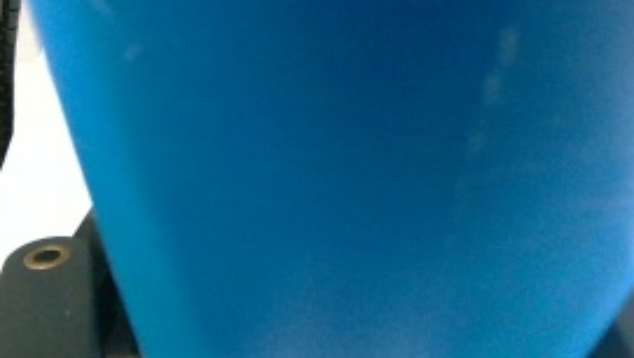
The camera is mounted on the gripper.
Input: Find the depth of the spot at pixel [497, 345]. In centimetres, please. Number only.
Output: 6.7
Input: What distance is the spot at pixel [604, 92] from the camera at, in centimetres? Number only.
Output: 4.4
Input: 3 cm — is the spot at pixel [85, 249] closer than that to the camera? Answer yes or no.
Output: No.
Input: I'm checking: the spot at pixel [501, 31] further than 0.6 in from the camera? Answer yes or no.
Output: Yes.
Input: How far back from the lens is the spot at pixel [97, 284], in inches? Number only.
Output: 2.8
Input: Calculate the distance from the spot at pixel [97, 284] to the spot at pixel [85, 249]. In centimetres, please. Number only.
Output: 0.8
